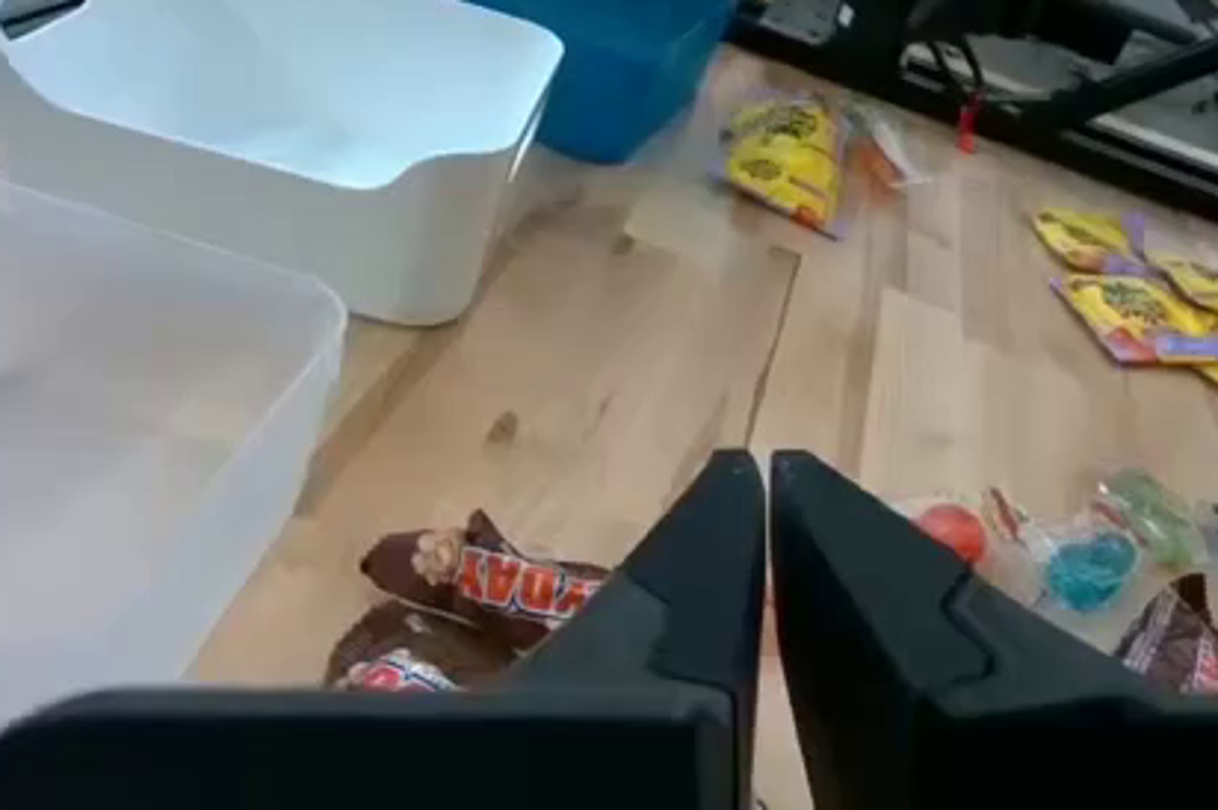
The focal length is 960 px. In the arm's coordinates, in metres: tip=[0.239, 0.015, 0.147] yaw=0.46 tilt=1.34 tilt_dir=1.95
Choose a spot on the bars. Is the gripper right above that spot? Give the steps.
Bars: pixel (477, 580)
Spot straight below the gripper: below the picture
Gap right in the picture ≈ -0.027 m
Gap up in the picture ≈ 0.092 m
Picture right, in the arm's axes = (cos(yaw), sin(yaw)) = (cos(0.46), sin(0.46)) = (0.896, 0.444)
Picture up, in the arm's axes = (-sin(yaw), cos(yaw)) = (-0.444, 0.896)
Move = gap right * picture right + gap up * picture up = -0.027 * (0.896, 0.444) + 0.092 * (-0.444, 0.896) = (-0.065, 0.070) m
Goal = tip + move = (0.239, 0.015) + (-0.065, 0.070) = (0.174, 0.085) m
Length of the move = sqrt((-0.065)^2 + 0.070^2) = 0.096 m
Lined up (within 0.02 m)? 0.096 >= 0.02, so no
